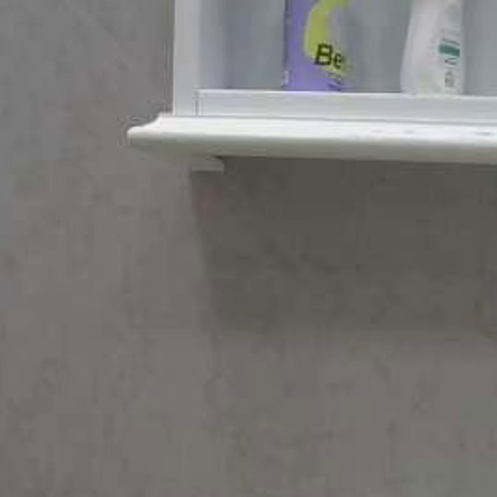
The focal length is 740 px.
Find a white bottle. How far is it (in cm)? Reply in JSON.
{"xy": [434, 58], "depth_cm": 51.1}
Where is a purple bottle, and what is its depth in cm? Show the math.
Location: (313, 32)
Endpoints: (287, 3), (347, 3)
Size in the image = 347 - 287 = 60 px
Actual size ≈ 4.3 cm
Distance = focal length × actual size / size in the image = 740 × 4.3 / 60 = 53.0 cm
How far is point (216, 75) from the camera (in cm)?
53.5
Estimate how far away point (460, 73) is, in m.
0.519
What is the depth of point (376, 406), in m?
0.603
